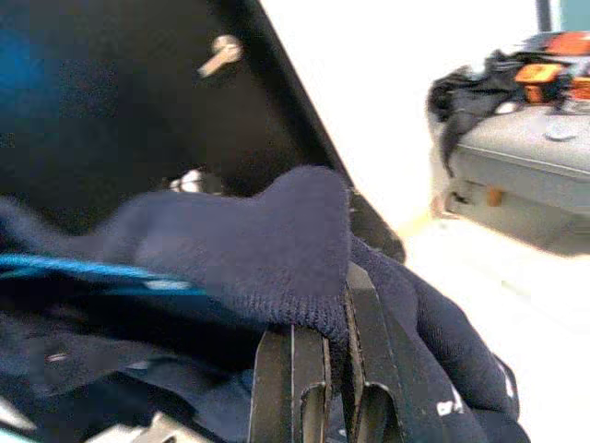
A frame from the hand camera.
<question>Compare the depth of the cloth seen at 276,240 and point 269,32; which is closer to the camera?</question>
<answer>the cloth seen at 276,240</answer>
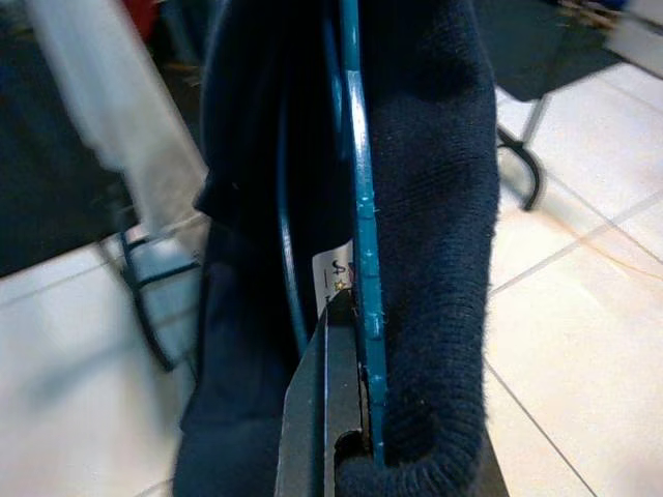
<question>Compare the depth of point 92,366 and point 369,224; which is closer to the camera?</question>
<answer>point 369,224</answer>
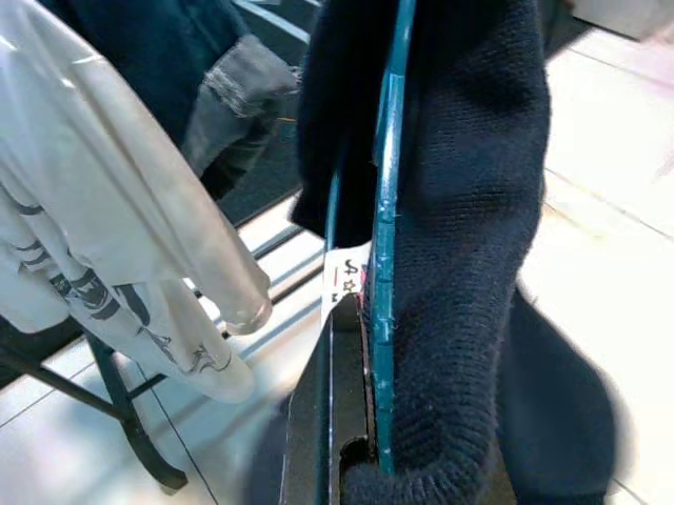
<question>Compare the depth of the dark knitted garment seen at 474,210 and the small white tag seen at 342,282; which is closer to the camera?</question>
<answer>the dark knitted garment</answer>
